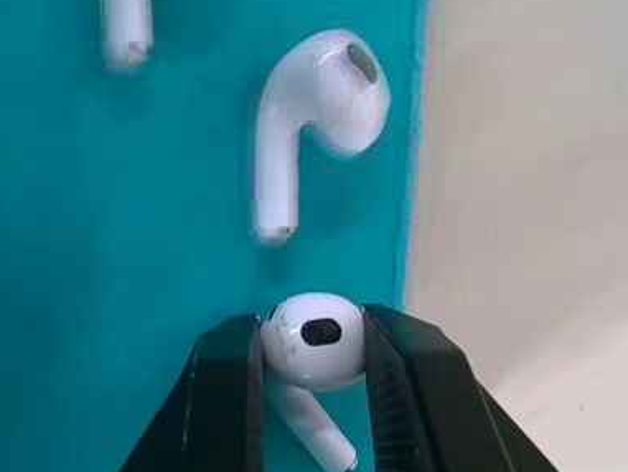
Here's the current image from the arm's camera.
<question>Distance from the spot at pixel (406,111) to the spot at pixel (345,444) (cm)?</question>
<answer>Around 6.2 cm.</answer>
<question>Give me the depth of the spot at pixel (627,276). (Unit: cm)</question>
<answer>Depth: 13.4 cm.</answer>
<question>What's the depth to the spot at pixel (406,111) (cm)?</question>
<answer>Its depth is about 11.9 cm.</answer>
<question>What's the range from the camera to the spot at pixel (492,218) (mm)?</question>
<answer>I'd say 124 mm.</answer>
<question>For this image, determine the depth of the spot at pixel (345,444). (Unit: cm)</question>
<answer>Somewhere near 11.9 cm.</answer>
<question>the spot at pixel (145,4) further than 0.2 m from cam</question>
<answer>no</answer>
